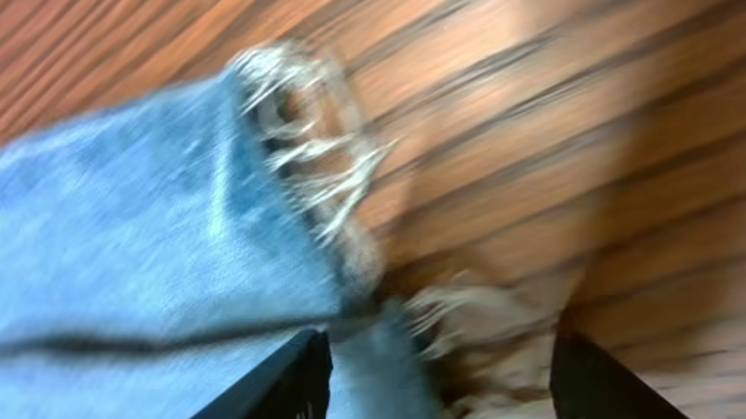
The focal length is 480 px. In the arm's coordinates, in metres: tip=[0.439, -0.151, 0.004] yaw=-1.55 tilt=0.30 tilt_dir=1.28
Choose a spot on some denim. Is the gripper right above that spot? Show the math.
Denim: pixel (143, 244)
Spot straight below the gripper: (453, 323)
Offset right in the image ~ -0.084 m
Offset up in the image ~ 0.008 m
Image right, in the arm's axes = (cos(yaw), sin(yaw)) = (cos(-1.55), sin(-1.55)) = (0.021, -1.000)
Image up, in the arm's axes = (-sin(yaw), cos(yaw)) = (1.000, 0.021)
Move = offset right * image right + offset up * image up = -0.084 * (0.021, -1.000) + 0.008 * (1.000, 0.021) = (0.006, 0.084) m
New position = tip + move = (0.439, -0.151) + (0.006, 0.084) = (0.445, -0.067) m
Distance to move = sqrt(0.006**2 + 0.084**2) = 0.084 m
Lined up (within 0.02 m)? 0.084 >= 0.02, so no
